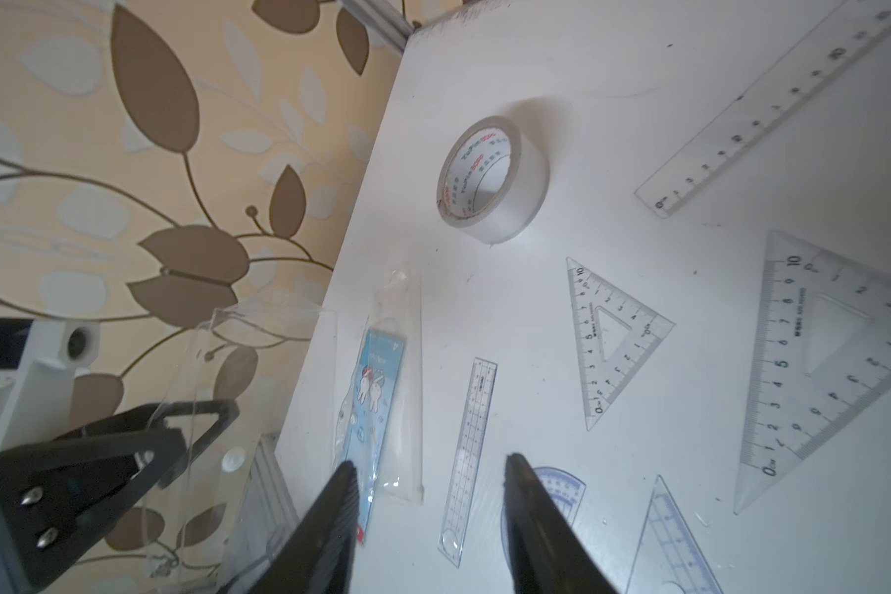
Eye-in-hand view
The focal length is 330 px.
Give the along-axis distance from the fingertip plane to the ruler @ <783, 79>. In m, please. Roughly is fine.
Approx. 0.16 meters
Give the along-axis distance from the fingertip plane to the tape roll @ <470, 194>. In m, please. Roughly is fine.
Approx. 0.29 meters
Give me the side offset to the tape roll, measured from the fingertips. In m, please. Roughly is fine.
Right: 0.05 meters
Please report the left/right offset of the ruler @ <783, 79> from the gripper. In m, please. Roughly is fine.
Right: 0.20 meters
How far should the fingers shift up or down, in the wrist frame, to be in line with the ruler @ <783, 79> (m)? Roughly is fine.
Up: 0.10 meters
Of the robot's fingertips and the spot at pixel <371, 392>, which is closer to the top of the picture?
The spot at pixel <371, 392>
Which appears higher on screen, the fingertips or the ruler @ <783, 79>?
The ruler @ <783, 79>
